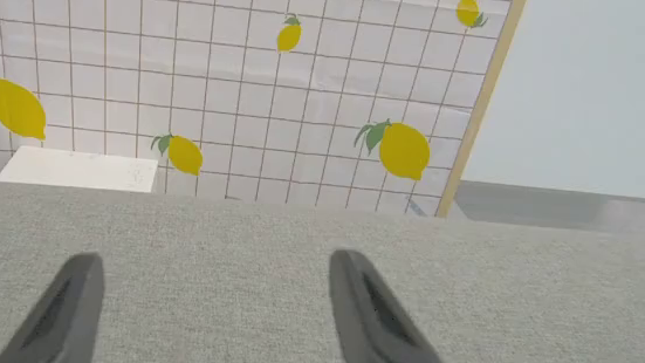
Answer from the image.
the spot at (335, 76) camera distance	87.3 centimetres
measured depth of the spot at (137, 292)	27.4 centimetres
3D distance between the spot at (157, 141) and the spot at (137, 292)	63.4 centimetres
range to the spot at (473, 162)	117.1 centimetres
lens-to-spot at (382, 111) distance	90.9 centimetres
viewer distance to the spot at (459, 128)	94.3 centimetres
